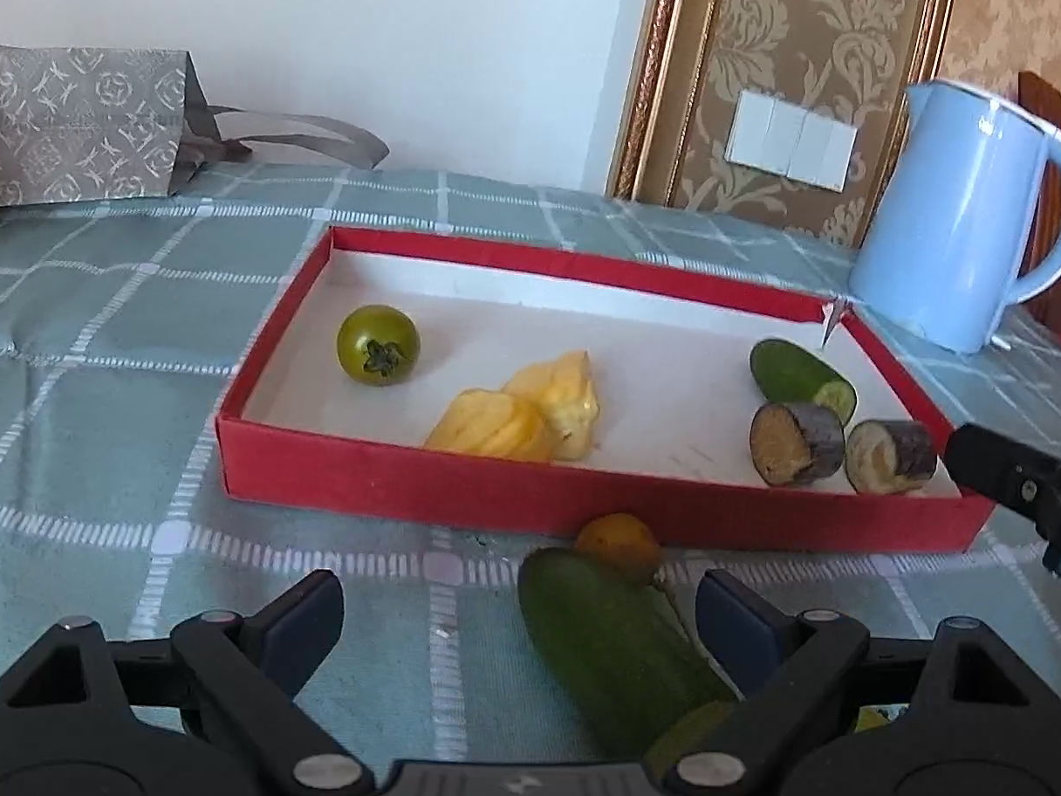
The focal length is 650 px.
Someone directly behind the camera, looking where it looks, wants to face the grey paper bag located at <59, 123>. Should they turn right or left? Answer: Left
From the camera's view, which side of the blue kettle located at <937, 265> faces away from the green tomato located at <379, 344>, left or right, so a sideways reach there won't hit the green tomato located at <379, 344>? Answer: Right
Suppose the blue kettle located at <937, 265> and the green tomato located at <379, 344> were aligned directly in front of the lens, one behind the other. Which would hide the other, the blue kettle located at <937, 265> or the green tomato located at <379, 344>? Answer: The green tomato
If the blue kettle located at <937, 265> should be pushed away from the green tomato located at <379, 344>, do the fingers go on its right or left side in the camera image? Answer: Left
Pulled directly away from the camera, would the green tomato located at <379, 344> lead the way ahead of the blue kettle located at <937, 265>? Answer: No
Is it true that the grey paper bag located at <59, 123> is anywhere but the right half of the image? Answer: Yes
